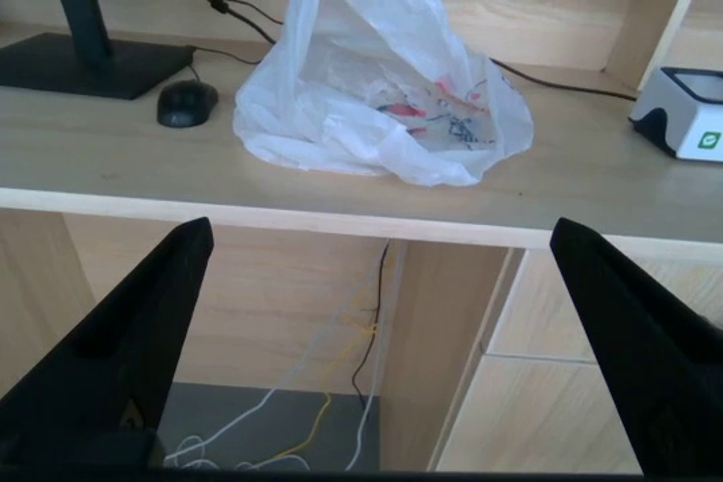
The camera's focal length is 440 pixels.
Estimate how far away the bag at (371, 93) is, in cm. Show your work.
Real size ≈ 30.0 cm
Edges: (237, 93), (518, 93)
Size in pixels = 518 - 237 = 281 px
Depth = focal length * real size / size in pixels = 440 * 30.0 / 281 = 47.0 cm
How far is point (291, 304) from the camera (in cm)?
107.7
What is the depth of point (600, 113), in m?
0.570
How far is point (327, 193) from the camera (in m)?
0.359
